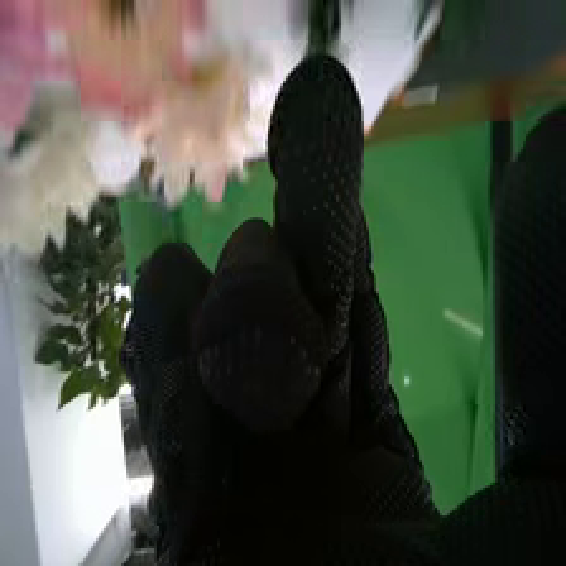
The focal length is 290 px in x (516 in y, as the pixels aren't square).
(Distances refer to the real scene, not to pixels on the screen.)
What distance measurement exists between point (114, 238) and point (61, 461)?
48.71 inches

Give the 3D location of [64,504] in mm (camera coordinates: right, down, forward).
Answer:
(-2010, 1142, 2569)

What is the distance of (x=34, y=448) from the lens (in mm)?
2337

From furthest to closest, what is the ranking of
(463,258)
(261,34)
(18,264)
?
(18,264) > (463,258) > (261,34)

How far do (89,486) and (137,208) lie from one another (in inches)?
95.79

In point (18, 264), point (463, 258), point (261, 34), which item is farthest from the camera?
point (18, 264)

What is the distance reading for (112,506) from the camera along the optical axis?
122.09 inches

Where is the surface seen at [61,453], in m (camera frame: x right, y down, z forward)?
(-2.033, 0.883, 2.568)

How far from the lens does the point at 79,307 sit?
2.529 meters

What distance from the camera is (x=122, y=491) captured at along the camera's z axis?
324.8 cm

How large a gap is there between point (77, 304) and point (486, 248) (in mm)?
3014

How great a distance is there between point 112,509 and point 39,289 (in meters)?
1.544

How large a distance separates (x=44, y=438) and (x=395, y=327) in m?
2.879

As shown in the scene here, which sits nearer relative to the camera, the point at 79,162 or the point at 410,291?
the point at 79,162

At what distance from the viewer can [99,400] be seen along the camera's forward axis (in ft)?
9.388

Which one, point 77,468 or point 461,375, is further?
point 77,468

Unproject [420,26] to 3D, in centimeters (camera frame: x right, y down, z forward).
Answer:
(6.8, -7.2, 14.2)

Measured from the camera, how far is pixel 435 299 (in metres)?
1.201

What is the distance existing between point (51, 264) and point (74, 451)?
3.339 ft

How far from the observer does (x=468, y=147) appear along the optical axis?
46.10 inches

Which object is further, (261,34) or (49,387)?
(49,387)

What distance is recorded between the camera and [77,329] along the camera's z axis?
2535 mm

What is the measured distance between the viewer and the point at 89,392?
2.676 metres
